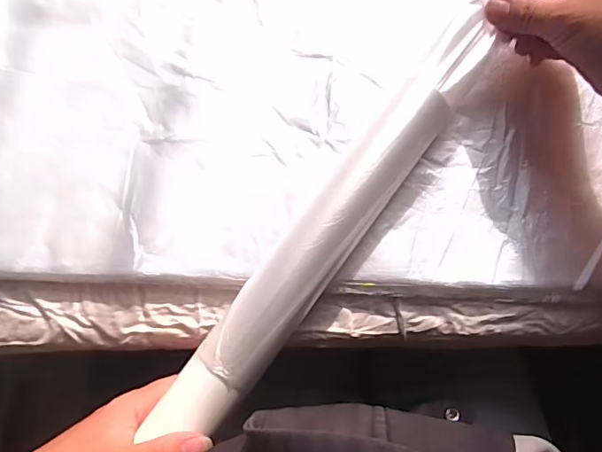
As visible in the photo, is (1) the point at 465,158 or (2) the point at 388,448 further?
(1) the point at 465,158

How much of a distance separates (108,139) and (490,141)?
25.5 cm

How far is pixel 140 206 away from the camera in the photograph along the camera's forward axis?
1.100 ft

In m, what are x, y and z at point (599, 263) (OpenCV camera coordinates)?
(0.206, 0.026, 0.316)

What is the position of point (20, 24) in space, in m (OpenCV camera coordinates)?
(-0.175, -0.127, 0.354)

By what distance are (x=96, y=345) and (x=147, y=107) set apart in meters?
0.158

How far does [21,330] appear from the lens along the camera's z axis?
0.339m

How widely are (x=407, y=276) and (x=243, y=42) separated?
192 millimetres

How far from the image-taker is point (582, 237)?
32.3 centimetres

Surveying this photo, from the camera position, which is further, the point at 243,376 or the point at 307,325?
the point at 307,325

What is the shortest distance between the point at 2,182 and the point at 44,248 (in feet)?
0.160

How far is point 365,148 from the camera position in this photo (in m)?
0.312

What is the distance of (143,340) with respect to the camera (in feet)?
1.111

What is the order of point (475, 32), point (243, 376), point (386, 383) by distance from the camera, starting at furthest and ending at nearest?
point (386, 383)
point (475, 32)
point (243, 376)

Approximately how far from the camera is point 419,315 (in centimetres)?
33.2

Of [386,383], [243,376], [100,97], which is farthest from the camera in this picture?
[386,383]

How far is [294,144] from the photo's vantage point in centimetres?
34.0

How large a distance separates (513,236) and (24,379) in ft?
2.260

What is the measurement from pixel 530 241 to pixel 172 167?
24.6cm

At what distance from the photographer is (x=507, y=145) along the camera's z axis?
13.30 inches

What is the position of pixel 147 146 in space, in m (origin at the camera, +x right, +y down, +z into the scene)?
(-0.097, -0.050, 0.342)

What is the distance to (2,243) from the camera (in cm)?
33.3

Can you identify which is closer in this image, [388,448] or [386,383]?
[388,448]
